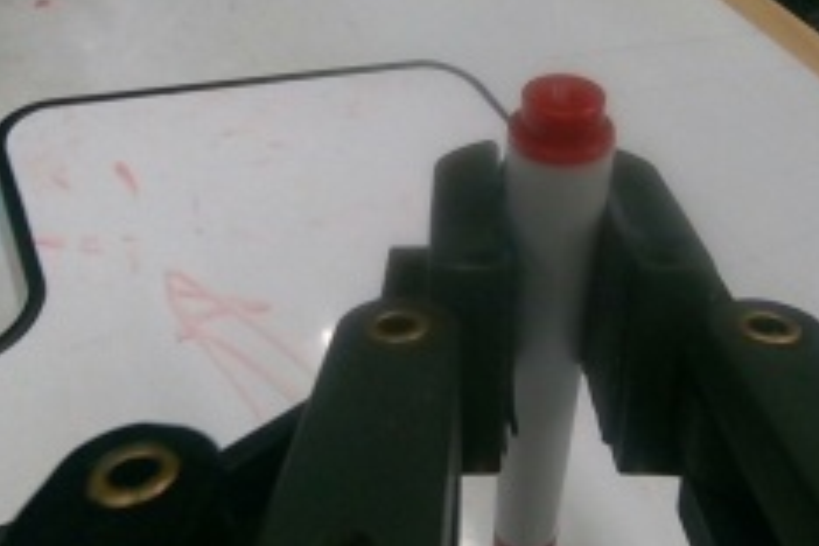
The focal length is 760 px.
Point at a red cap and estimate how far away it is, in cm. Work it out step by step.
Position in the image: (561, 131)
Opposite edges: (512, 119), (607, 119)
Size in pixels = 607 - 512 = 95 px
Physical size: about 1.0 cm
Distance = focal length * physical size / size in pixels = 760 * 1.0 / 95 = 8.0 cm
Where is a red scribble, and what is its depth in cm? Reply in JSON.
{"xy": [211, 313], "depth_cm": 18.1}
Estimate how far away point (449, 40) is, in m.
0.314
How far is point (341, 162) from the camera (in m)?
0.234
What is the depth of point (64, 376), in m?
0.160
